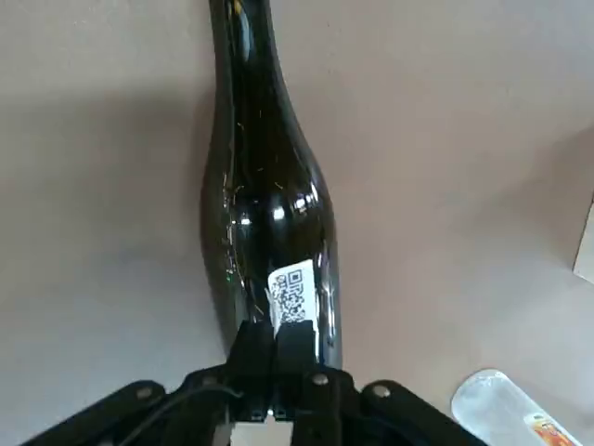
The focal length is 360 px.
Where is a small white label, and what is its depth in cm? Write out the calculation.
Pixel: (291, 295)
Opposite edges: (268, 298), (314, 294)
Span in pixels = √((314 - 268)² + (298 - 294)²) = 46 px
Physical span ≈ 2.7 cm
Depth = focal length × physical span / span in pixels = 360 × 2.7 / 46 = 21.1 cm
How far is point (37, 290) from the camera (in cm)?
23.3
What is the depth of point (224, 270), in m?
0.207
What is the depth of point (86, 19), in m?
0.187
